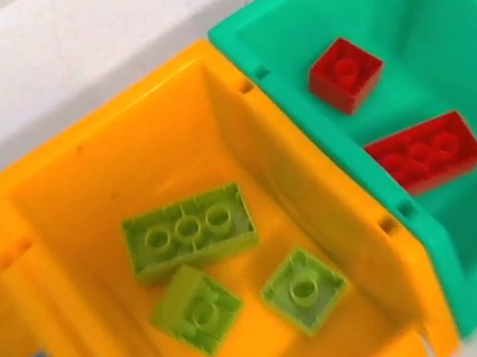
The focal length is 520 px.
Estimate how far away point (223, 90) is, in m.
0.23
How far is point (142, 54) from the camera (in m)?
0.33
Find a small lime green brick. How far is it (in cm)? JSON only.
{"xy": [198, 310], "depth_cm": 25.0}
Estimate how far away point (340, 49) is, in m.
0.30
